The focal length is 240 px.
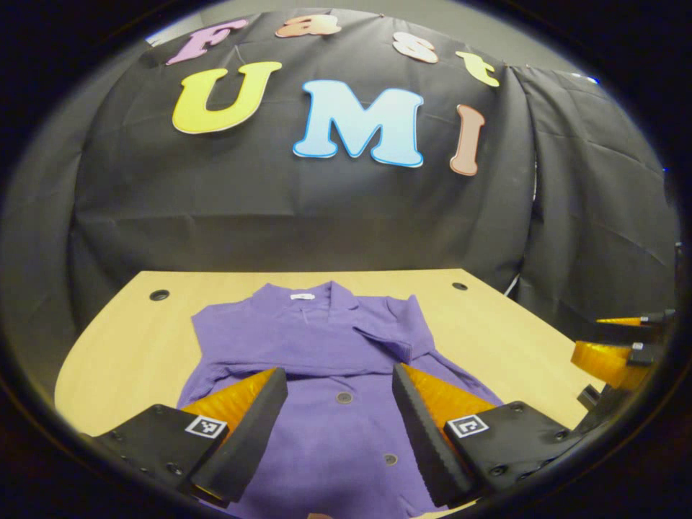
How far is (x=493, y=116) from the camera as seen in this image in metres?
0.653

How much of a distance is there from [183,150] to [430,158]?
831mm

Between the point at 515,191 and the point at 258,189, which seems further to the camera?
the point at 515,191

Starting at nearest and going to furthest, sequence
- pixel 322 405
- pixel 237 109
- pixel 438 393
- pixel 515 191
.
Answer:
pixel 438 393
pixel 322 405
pixel 237 109
pixel 515 191

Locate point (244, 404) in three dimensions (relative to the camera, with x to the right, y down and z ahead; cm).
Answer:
(-4.9, 8.1, 8.4)

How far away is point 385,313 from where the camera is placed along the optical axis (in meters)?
0.533

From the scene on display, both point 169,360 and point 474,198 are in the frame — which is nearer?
point 169,360

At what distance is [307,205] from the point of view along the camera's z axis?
67.0cm

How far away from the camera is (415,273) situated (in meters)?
0.812

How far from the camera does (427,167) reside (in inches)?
27.87

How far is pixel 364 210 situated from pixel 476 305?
48.5cm

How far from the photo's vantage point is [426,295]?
646 mm

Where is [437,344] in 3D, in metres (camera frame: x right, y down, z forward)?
(0.195, 0.201, 0.428)

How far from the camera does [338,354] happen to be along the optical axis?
34.8 centimetres

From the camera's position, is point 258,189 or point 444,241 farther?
point 444,241

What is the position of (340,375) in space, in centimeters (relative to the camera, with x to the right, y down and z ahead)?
(-0.7, 20.0, 31.1)

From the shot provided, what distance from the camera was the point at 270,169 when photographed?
61.0 cm

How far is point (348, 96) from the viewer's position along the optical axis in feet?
1.846

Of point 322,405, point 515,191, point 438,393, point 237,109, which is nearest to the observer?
point 438,393

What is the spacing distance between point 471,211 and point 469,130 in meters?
0.378

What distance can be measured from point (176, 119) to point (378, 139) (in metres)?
0.694

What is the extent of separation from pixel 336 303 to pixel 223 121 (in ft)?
2.341

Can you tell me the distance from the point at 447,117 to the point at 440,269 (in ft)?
2.271
